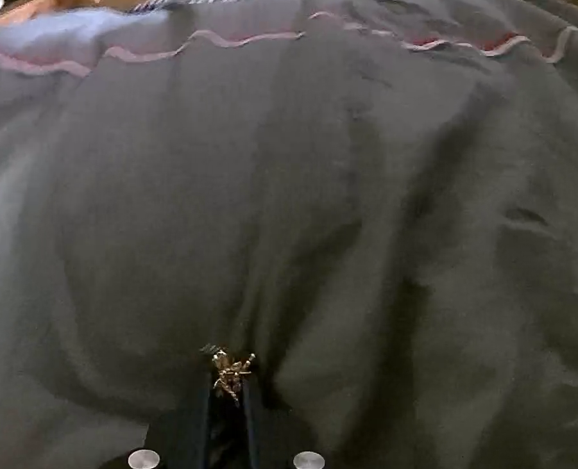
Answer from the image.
Q1. Tell me the distance between the surface at <34, 313> and the surface at <112, 382>.
A1. 1.8 in

Q2. Now determine: the surface at <112, 382> or the surface at <485, 129>, which is farther from the camera?
A2. The surface at <485, 129>

Q3. Which is closer to where the photo was taken from, the surface at <442, 93> or the surface at <568, 233>?
A3. The surface at <568, 233>

Q4. Does the surface at <65, 172> appear deeper in the image than the surface at <34, 313>? Answer yes or no.
A4. Yes

Q5. Please verify whether the lens is less than 2.6 in from the surface at <487, 220>. Answer yes or no.
A5. No

Q6. what is distance between the surface at <487, 220> and the surface at <65, 172>
A6. 7.4 in

